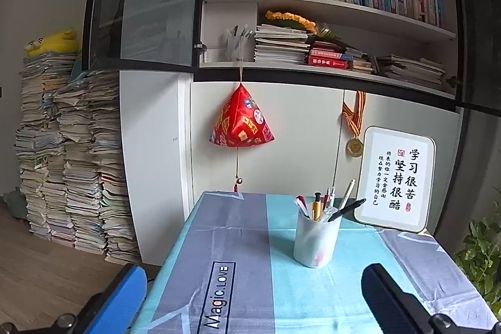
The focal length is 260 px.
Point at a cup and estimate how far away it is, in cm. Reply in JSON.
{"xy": [315, 237], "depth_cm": 41.1}
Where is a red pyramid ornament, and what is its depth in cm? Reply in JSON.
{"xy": [240, 125], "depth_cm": 71.1}
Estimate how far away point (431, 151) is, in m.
0.537
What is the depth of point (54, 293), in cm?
85.0
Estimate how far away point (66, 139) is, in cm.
95.4
